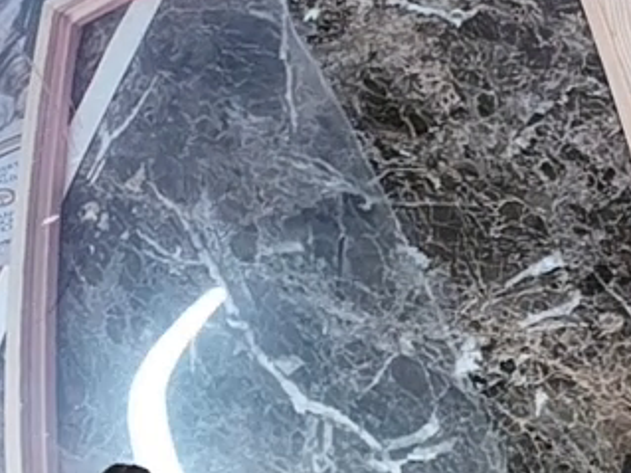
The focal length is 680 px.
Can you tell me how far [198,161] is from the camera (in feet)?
1.09

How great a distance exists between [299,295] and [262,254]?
0.092 ft

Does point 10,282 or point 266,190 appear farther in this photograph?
point 10,282

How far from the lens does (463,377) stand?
239 mm

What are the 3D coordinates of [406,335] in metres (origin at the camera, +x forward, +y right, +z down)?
(0.255, 0.034, 0.038)

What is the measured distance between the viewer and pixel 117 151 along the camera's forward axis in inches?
14.33

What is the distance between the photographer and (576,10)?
0.25m

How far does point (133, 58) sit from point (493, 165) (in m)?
0.23

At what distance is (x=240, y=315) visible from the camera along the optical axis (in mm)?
295

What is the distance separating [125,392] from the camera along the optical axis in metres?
0.32

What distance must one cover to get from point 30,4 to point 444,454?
42.7 cm

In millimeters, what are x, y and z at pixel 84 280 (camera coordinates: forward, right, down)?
(351, -124, 25)

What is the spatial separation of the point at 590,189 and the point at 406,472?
12.4 centimetres

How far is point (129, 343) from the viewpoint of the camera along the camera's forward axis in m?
0.32

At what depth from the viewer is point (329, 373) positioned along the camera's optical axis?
0.27 meters

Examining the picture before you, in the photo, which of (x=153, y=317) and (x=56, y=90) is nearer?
(x=153, y=317)

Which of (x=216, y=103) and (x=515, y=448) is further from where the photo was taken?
(x=216, y=103)

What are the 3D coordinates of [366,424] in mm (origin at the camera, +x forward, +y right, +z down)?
(253, 19, 72)

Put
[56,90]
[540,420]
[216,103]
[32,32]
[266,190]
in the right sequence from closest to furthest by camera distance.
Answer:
[540,420] → [266,190] → [216,103] → [56,90] → [32,32]

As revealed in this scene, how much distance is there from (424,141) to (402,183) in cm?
2.0

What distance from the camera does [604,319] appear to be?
0.720ft

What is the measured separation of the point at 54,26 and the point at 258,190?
205mm

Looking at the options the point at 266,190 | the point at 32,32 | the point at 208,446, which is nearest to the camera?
the point at 208,446
